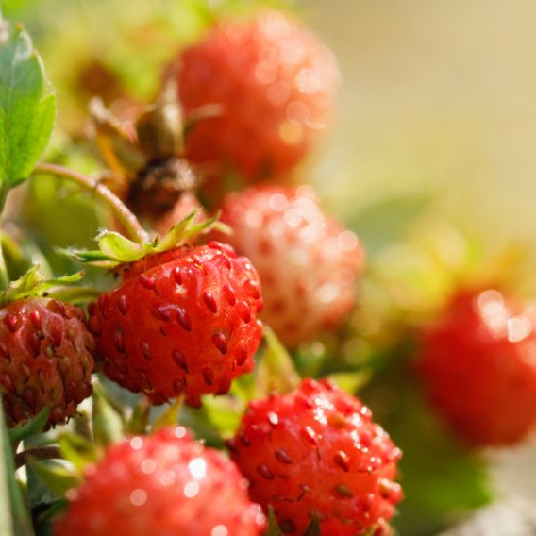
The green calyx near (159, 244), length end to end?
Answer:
1.1 centimetres
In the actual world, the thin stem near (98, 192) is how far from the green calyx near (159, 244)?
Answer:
0.7 centimetres
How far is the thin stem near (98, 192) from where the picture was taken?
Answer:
12.3 centimetres
